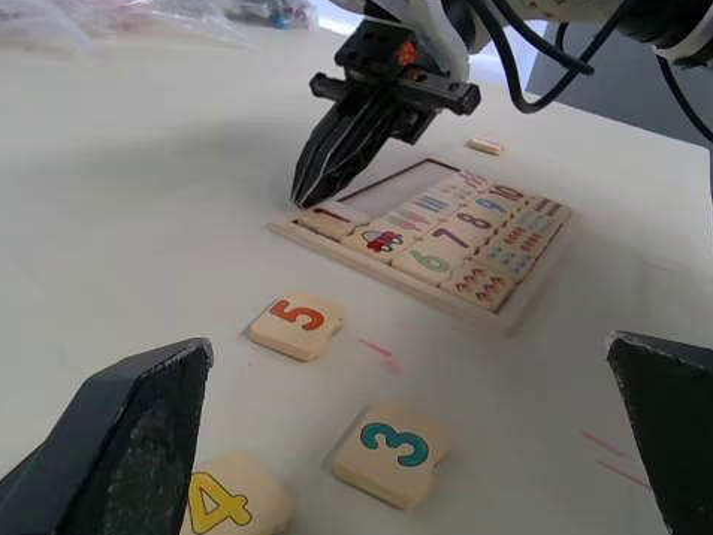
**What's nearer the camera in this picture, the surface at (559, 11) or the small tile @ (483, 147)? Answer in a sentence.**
The surface at (559, 11) is closer.

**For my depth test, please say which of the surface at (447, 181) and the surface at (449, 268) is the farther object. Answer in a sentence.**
That's the surface at (447, 181).

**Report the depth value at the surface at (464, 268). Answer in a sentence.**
The depth is 29.2 cm.

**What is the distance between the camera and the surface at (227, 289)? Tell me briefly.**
Looks like 23.8 cm.

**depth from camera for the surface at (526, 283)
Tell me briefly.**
Depth: 29.8 cm.

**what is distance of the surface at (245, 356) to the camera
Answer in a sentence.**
It's 20.3 cm away.

